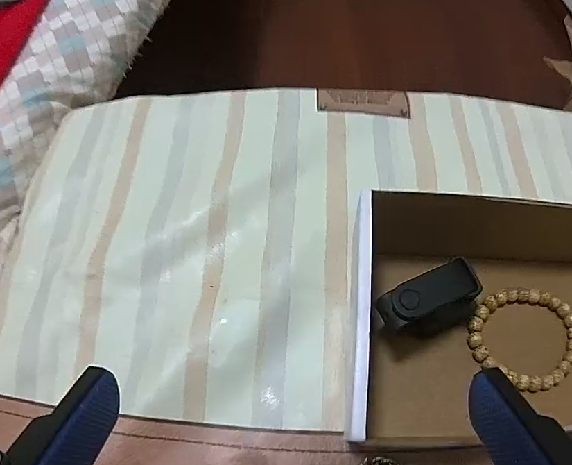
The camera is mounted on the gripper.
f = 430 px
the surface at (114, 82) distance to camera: 425 mm.
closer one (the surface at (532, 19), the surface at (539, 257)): The surface at (539, 257).
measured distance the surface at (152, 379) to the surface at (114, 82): 337 mm.
